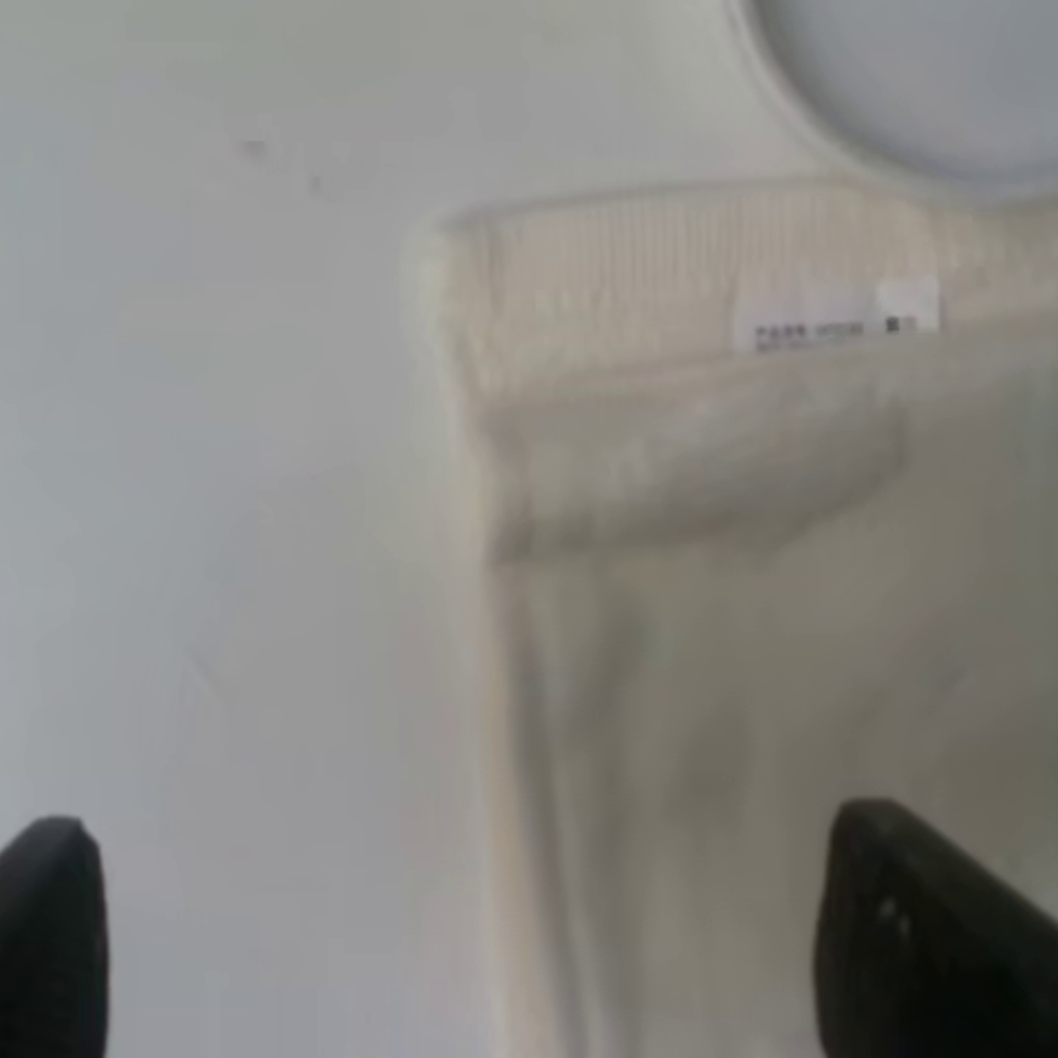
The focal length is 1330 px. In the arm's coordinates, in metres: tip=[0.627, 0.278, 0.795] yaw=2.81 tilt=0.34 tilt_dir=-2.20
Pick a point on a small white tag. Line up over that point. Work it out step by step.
Small white tag: pixel (827, 307)
Where the gripper would land: (393, 731)
Gap right in the picture ≈ 0.058 m
Gap up in the picture ≈ 0.055 m
Picture right, in the arm's axes = (cos(yaw), sin(yaw)) = (cos(2.81), sin(2.81)) = (-0.946, 0.326)
Picture up, in the arm's axes = (-sin(yaw), cos(yaw)) = (-0.326, -0.946)
Move = gap right * picture right + gap up * picture up = 0.058 * (-0.946, 0.326) + 0.055 * (-0.326, -0.946) = (-0.073, -0.033) m
Goal = tip + move = (0.627, 0.278) + (-0.073, -0.033) = (0.554, 0.245) m
Distance to move = sqrt((-0.073)^2 + (-0.033)^2) = 0.080 m
Lined up before moving (within 0.02 m)? 0.080 >= 0.02, so no
